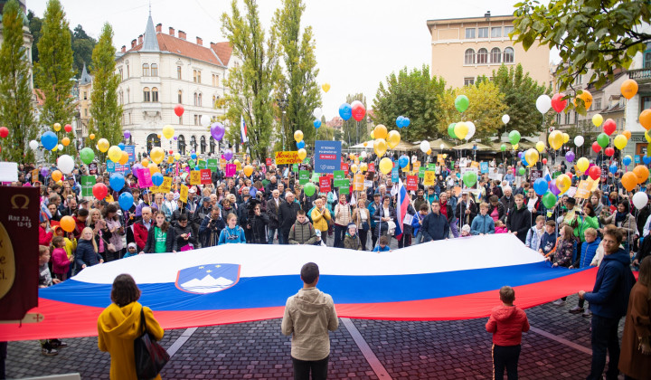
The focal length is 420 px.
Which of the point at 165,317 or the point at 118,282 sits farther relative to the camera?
the point at 165,317

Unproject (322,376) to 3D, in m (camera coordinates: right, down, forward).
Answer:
(-0.03, 1.76, 4.00)

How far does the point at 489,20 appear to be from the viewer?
5322cm

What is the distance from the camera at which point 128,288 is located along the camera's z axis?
12.2 feet

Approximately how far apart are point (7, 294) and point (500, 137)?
4368 centimetres

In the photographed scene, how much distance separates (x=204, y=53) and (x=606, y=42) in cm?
7084

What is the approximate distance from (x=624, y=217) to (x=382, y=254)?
741 cm

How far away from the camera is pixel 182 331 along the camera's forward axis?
6.89 m

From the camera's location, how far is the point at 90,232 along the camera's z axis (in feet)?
24.1

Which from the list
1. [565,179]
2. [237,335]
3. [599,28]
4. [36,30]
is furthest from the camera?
[36,30]

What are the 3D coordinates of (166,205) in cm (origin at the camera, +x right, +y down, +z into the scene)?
(-429, 43, 1149)

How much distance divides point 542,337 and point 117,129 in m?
30.9

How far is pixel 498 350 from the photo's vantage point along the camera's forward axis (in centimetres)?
454

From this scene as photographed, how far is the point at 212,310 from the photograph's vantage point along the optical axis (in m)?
5.41

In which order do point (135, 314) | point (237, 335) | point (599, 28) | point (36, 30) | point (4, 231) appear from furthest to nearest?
1. point (36, 30)
2. point (237, 335)
3. point (599, 28)
4. point (135, 314)
5. point (4, 231)

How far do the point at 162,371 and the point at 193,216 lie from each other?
545cm

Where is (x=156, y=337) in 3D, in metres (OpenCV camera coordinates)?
(-1.52, 1.34, 3.84)

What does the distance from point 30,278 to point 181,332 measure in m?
4.44

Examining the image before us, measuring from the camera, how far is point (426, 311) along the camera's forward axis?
17.8ft

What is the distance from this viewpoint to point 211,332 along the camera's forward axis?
6855mm

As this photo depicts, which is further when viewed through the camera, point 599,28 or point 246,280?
point 246,280

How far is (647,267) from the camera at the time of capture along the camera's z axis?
4.08 metres

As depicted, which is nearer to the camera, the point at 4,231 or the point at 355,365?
the point at 4,231
